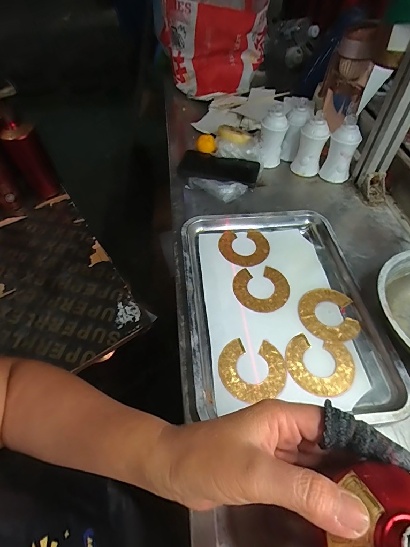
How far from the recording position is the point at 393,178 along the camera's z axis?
2.158 ft

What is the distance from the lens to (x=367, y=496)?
0.539 feet

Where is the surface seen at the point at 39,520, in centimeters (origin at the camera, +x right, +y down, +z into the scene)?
(-12.9, 19.3, 23.5)

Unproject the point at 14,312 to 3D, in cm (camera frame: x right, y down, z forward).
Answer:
(-38.5, 7.8, 60.7)

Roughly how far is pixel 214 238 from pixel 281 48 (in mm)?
939

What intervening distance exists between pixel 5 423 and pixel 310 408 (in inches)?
10.24

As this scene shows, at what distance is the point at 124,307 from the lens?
0.60 m

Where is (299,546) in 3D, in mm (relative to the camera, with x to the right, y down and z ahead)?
(108, 312, 344)

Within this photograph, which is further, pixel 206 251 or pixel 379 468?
pixel 206 251

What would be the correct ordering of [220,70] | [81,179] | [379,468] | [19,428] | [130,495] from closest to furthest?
1. [379,468]
2. [19,428]
3. [130,495]
4. [220,70]
5. [81,179]

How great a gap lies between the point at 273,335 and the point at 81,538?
0.29 metres

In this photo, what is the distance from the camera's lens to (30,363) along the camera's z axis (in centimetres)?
31.5

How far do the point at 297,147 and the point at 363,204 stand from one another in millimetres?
182

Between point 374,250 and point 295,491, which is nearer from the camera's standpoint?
point 295,491

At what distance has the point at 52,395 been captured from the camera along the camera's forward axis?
0.907 feet

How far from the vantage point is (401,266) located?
439mm

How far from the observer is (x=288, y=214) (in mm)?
535

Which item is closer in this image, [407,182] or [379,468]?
[379,468]

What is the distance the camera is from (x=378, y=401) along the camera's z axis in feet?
1.18

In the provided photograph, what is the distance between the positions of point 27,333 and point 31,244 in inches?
9.94

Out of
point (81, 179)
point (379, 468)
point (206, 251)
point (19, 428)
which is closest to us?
point (379, 468)

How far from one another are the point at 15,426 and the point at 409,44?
694 mm

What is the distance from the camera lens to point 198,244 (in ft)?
1.66
